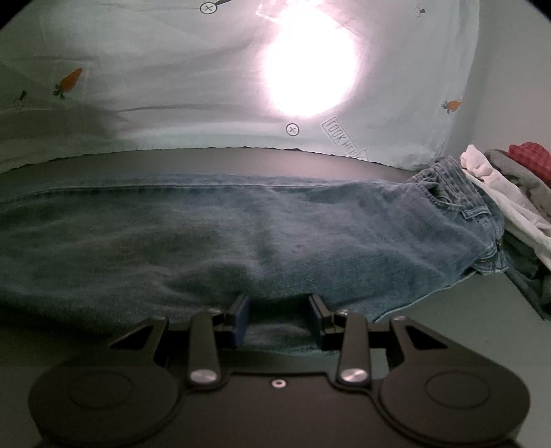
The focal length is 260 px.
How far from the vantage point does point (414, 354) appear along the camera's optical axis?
0.200 ft

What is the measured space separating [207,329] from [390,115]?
60.0 centimetres

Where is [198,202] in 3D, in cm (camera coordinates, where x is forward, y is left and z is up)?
(25.3, 8.5, 3.8)

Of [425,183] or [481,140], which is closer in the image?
[425,183]

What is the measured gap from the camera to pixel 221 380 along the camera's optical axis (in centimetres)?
5.4

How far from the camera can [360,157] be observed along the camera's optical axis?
54.3cm

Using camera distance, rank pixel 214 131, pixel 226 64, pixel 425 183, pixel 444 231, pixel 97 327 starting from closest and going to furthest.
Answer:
1. pixel 97 327
2. pixel 444 231
3. pixel 425 183
4. pixel 226 64
5. pixel 214 131

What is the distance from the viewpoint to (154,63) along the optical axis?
0.322m

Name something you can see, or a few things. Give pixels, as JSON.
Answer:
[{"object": "grey table", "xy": [448, 331]}]

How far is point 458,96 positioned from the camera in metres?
0.475

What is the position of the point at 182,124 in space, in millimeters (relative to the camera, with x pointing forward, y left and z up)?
(418, 183, 214)

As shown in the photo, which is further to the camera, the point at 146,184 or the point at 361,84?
the point at 361,84

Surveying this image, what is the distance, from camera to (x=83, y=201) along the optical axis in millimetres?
217

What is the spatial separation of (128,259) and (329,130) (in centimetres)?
49.3

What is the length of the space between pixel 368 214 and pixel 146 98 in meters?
0.418

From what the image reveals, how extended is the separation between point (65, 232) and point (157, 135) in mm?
306

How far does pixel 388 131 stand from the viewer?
52.4cm

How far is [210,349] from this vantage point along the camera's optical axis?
67 millimetres
